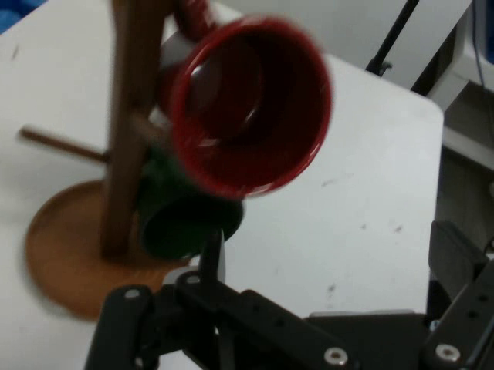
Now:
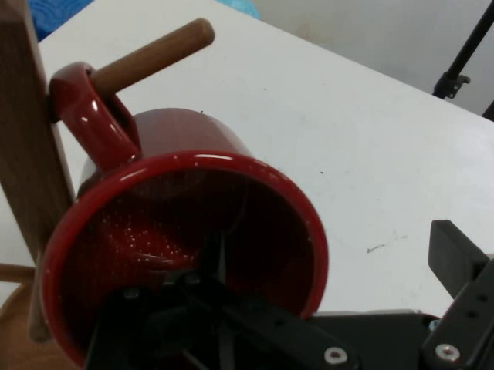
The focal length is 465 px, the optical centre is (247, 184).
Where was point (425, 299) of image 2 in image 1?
[368, 217]
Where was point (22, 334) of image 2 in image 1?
[58, 233]
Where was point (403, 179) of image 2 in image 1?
[346, 133]
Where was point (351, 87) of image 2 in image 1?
hidden
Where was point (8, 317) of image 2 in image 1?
[44, 219]
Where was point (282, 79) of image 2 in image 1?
hidden
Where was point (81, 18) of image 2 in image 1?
out of view
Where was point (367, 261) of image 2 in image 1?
[323, 191]
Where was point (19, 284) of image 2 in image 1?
[47, 199]
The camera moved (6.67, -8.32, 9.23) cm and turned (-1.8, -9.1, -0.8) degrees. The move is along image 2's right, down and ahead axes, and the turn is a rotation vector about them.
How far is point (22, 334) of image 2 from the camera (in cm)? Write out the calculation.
Same point in image 1: (58, 233)
Lens distortion: small
Corrected for the turn = (58, 233) rotated by (1.8, 9.1, 0.8) degrees = (139, 214)
Disparity in y = 214 - 334 = -120 px
Pixels from centre = 214 - 184 = 30 px
Depth = (focal length * move down - pixels from centre * move ahead) / disparity = (465 * (-8.32) - 30 * 9.23) / (-120) = (-3868.8 - 276.9) / (-120) = -4145.7 / (-120) = 34.5 cm
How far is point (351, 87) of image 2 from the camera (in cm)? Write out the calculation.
Same point in image 1: hidden, so can't triangulate
Depth ~ 61.8 cm
